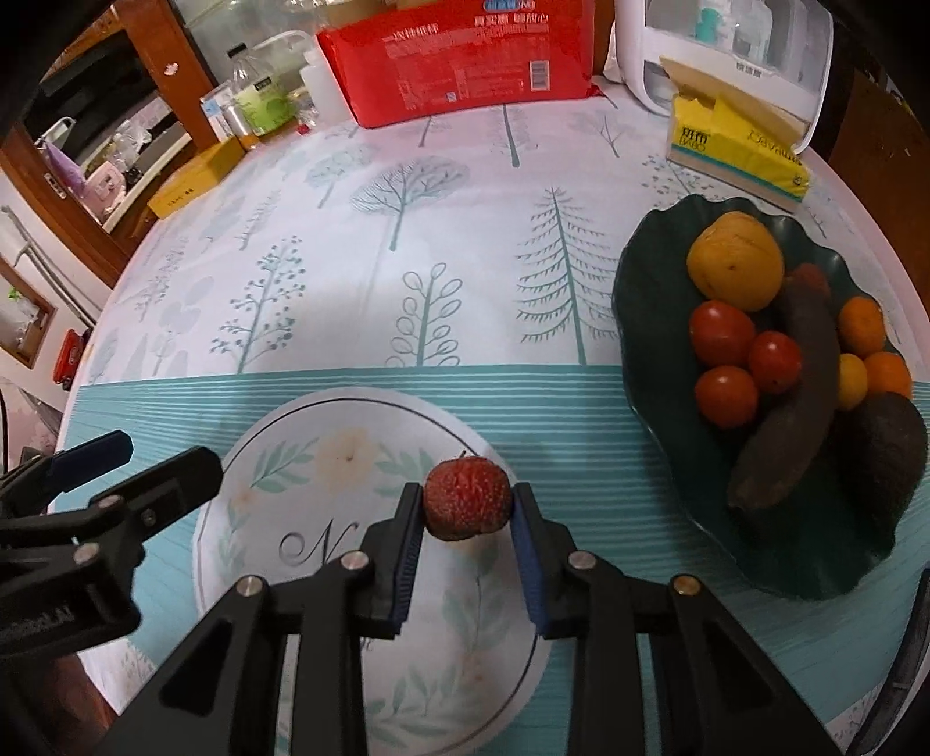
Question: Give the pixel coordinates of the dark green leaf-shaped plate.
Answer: (657, 326)

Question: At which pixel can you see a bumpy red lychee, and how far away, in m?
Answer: (467, 496), 0.105 m

